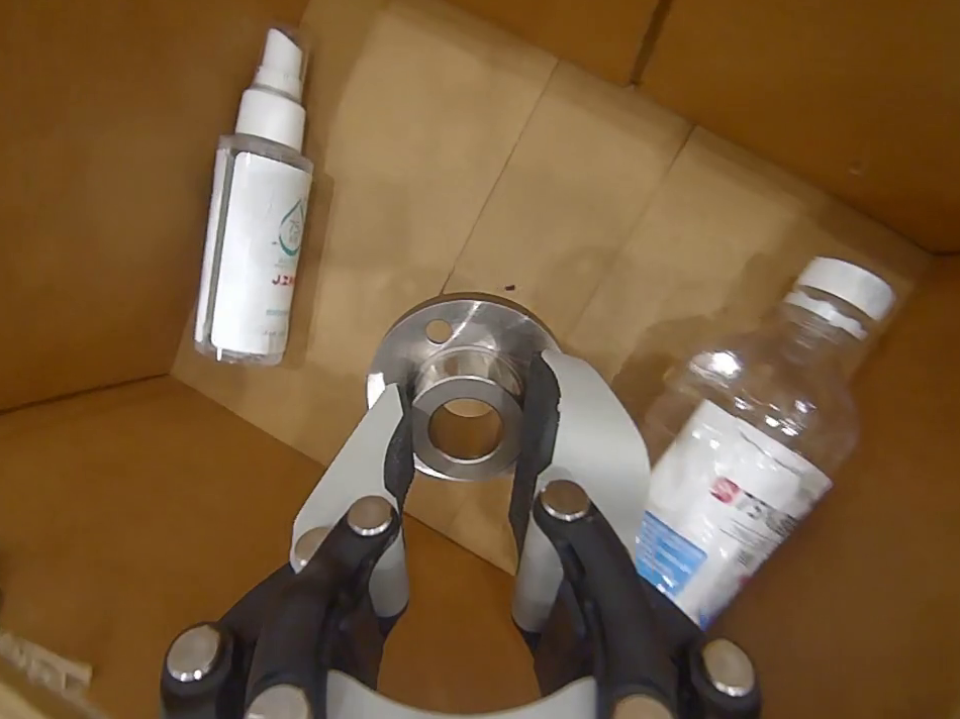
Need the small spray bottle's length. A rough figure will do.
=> It's about 5 inches long.
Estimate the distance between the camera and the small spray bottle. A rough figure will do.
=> Depth: 8 inches.
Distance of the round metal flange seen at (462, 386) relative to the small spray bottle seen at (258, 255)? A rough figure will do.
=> About 5 inches apart.
